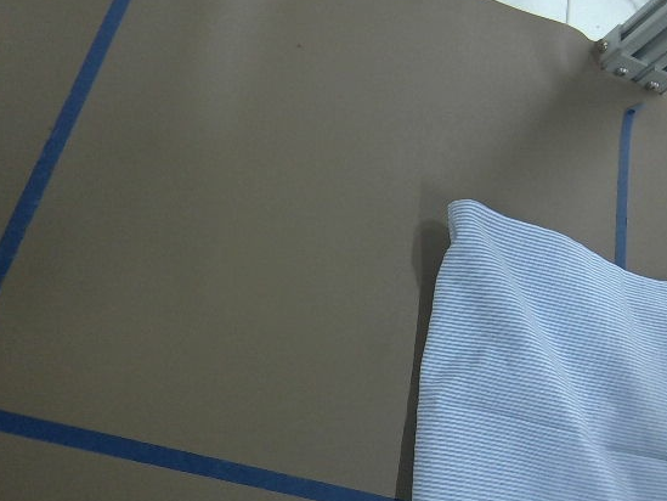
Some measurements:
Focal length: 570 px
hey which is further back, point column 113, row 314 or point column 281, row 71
Point column 281, row 71 sits farther back.

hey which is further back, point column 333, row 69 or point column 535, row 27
Point column 535, row 27 sits farther back.

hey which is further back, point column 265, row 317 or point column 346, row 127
Point column 346, row 127 sits farther back.

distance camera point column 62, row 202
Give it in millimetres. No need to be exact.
It's 323 mm away.

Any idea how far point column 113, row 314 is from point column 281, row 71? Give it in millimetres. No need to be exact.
Roughly 198 mm in a straight line.

